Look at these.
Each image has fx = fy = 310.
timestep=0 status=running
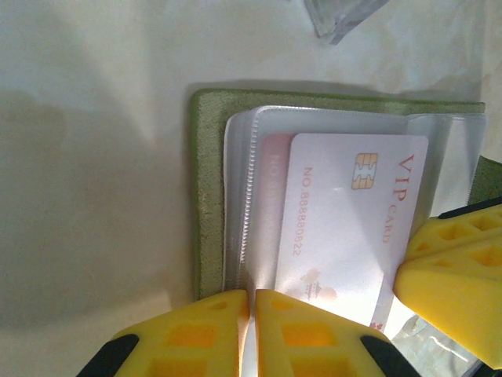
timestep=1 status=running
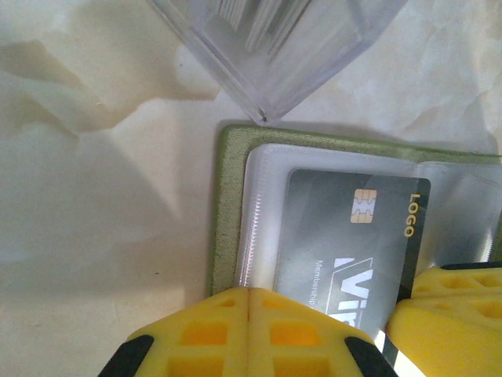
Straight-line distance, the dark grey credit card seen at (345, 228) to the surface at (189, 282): 2.0 inches.
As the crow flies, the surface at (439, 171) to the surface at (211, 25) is 4.3 inches.
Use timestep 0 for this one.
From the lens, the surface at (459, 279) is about 3.9 inches away.
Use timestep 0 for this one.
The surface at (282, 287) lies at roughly 3.8 inches from the camera.
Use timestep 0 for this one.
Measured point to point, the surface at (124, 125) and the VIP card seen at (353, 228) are 3.0 inches apart.
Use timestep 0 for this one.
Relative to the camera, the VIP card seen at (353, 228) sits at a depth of 4.0 inches.
